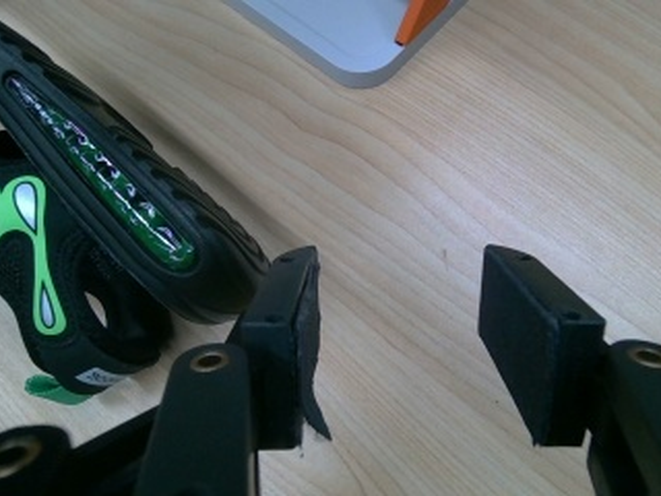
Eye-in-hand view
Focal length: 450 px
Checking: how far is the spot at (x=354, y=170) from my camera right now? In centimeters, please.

Seen from the camera, the spot at (x=354, y=170) lies at a depth of 22.1 centimeters.

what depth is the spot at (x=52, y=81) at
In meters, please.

The camera is separated from the spot at (x=52, y=81) by 0.154 meters.

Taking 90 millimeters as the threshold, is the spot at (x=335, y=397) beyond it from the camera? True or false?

True.

